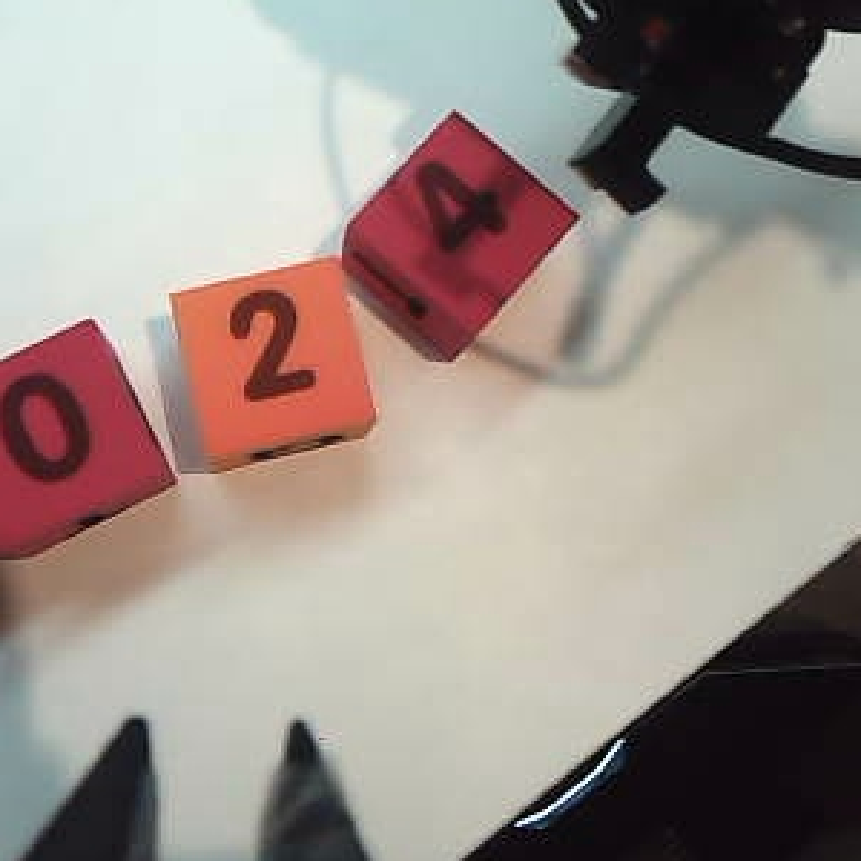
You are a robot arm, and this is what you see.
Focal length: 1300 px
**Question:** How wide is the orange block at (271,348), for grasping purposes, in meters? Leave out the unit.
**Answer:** 0.049

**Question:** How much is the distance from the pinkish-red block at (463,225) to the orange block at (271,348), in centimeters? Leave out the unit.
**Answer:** 6.8

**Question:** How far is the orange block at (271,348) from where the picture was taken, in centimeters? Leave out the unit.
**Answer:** 37.9

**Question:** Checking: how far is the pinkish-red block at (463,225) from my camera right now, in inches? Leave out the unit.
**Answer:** 15.2

